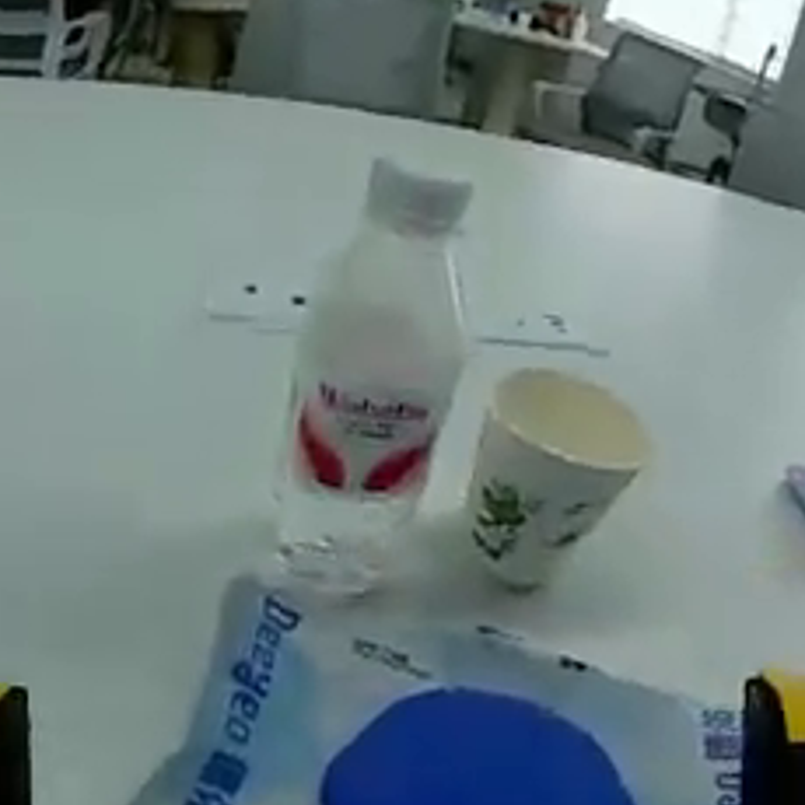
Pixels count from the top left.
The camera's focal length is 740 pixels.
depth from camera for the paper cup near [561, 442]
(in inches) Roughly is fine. 12 in
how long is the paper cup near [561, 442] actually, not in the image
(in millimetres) 89 mm
